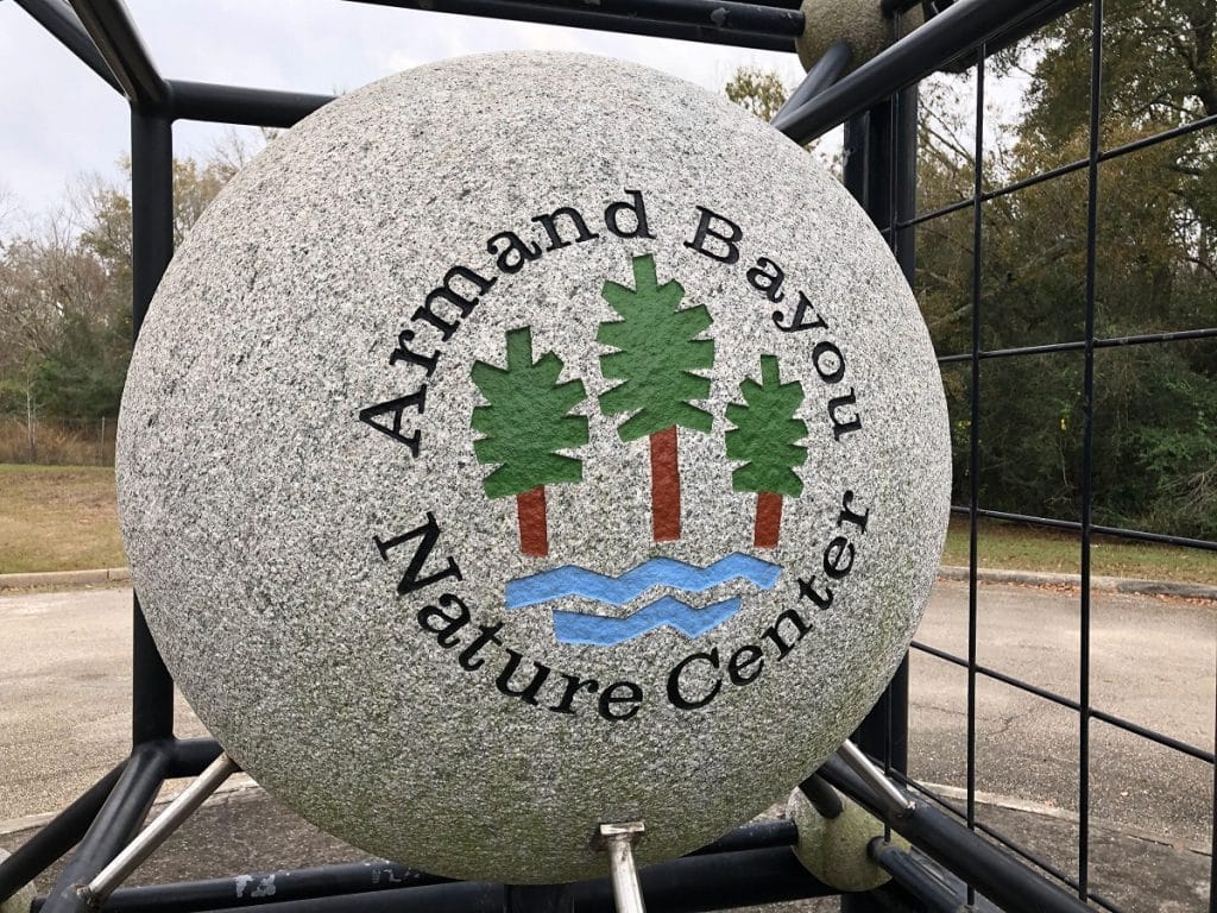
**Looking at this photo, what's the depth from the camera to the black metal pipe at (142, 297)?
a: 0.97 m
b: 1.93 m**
b

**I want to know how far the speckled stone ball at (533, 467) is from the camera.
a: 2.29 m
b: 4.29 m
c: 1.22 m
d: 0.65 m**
c

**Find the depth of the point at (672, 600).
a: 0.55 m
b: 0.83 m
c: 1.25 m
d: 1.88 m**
c

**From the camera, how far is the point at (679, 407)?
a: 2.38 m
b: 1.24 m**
b

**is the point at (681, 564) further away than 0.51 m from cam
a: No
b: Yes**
b

